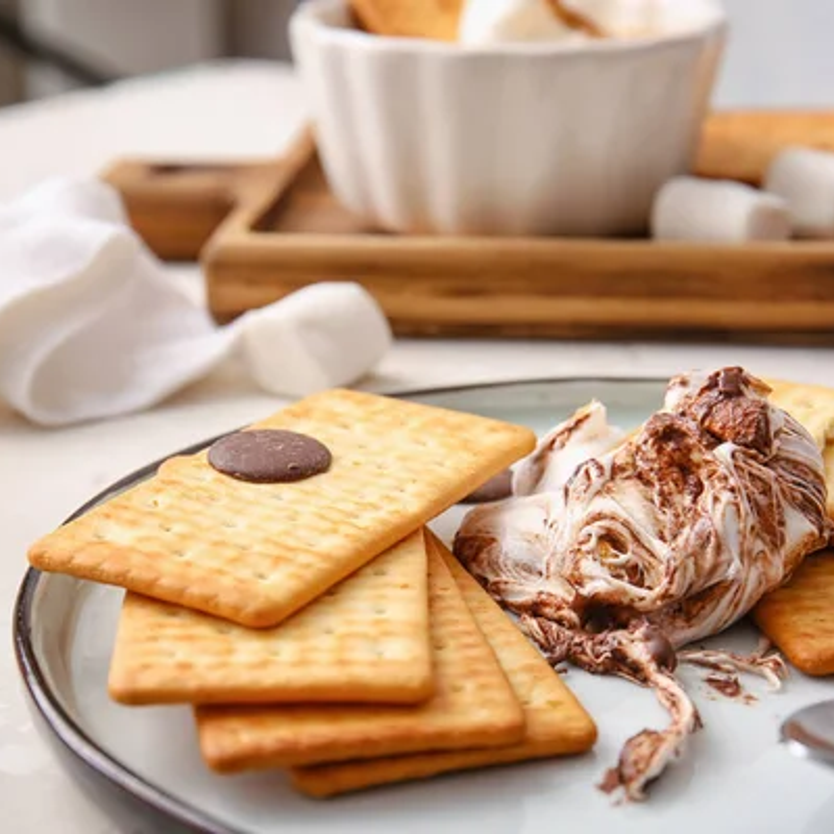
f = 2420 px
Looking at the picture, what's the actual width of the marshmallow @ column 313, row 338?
21 millimeters
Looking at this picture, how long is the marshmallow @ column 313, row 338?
32 millimeters
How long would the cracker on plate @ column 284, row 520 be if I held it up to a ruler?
81 millimeters
